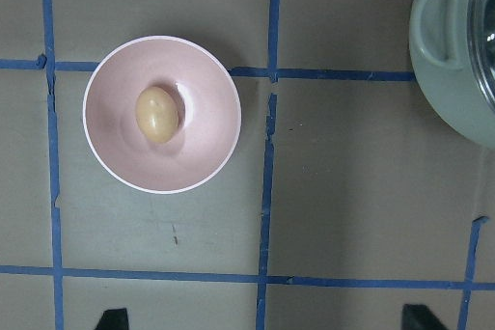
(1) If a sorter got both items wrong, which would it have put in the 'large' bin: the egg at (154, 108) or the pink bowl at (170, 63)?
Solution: the egg
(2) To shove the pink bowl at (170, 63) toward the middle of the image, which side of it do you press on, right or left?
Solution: left
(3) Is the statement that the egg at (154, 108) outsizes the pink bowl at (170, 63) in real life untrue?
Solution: yes
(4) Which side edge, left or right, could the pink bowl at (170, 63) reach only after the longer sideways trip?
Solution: right
